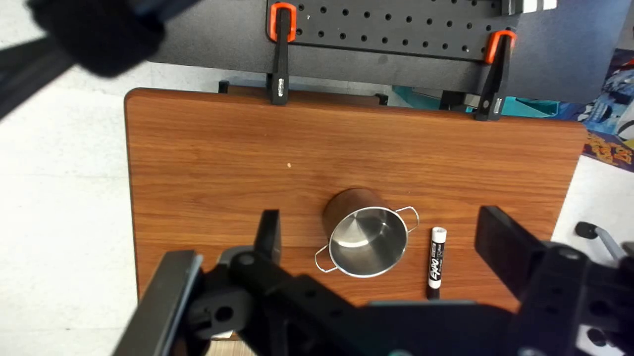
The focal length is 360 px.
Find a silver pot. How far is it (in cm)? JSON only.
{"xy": [366, 230], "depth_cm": 50.4}
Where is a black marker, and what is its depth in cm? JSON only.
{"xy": [439, 233], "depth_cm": 51.2}
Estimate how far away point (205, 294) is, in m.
0.108
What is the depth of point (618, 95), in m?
1.103
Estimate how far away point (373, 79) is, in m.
0.446
